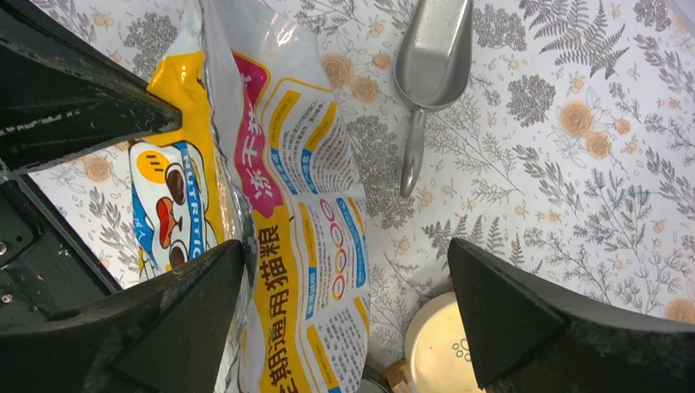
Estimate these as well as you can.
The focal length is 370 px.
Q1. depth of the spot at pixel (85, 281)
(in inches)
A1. 15.7 inches or so.

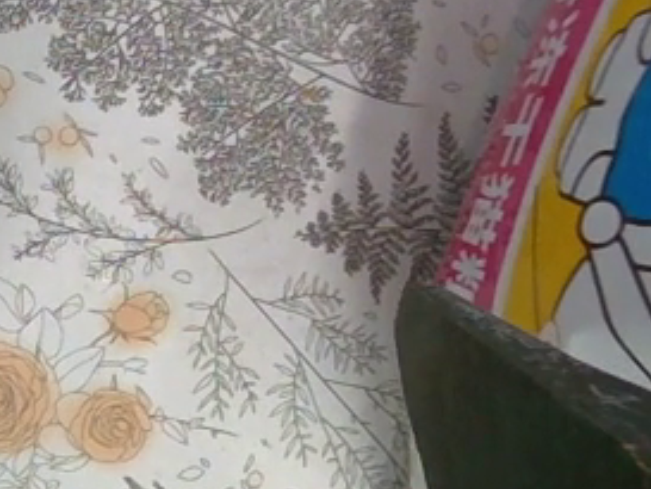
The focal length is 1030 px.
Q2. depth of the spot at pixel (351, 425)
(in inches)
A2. 15.3 inches or so.

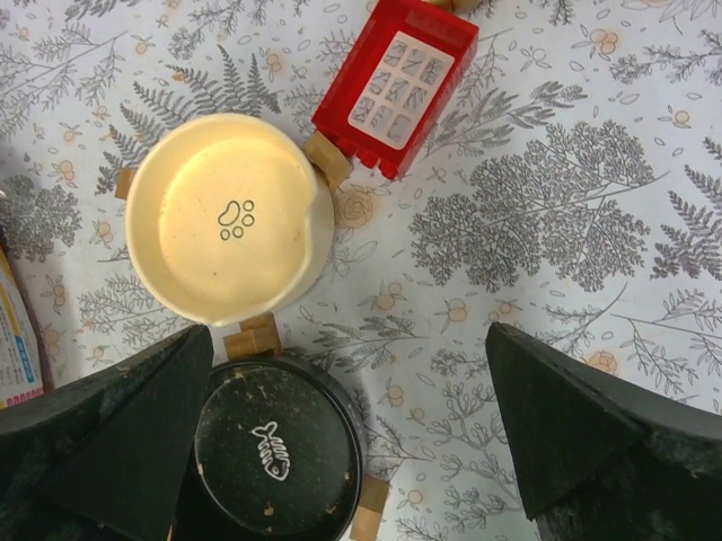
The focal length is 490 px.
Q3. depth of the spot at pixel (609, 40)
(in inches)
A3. 12.2 inches or so.

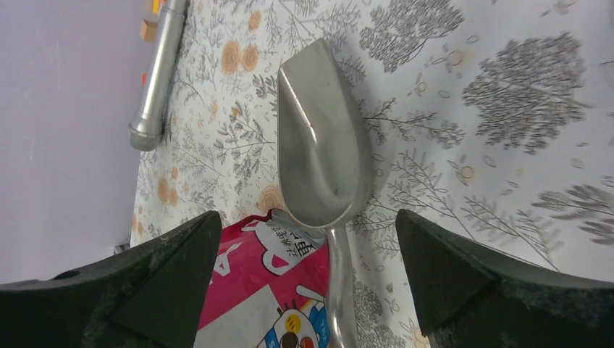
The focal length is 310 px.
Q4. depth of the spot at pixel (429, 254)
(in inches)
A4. 4.3 inches or so.

